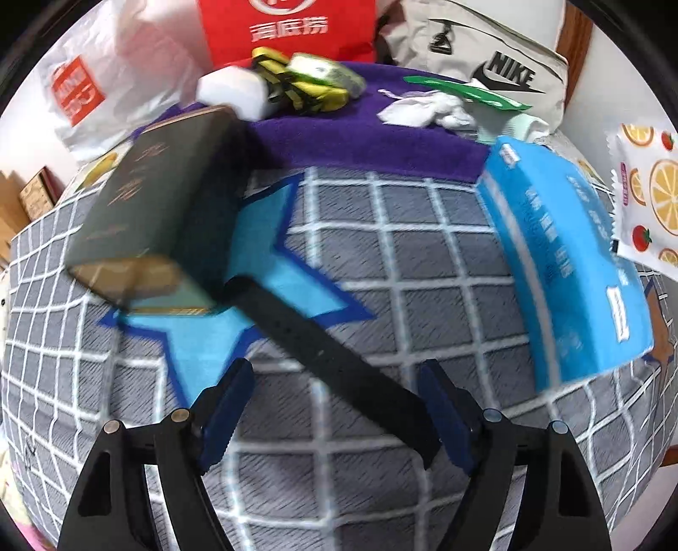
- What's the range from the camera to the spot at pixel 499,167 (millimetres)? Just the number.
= 132
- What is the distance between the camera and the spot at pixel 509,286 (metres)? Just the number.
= 0.136
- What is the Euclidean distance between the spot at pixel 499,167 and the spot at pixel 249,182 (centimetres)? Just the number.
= 17.4
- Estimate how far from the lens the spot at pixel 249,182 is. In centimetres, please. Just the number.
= 16.8
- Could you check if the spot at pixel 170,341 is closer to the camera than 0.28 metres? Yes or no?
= Yes.
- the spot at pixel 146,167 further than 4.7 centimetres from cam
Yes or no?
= Yes.
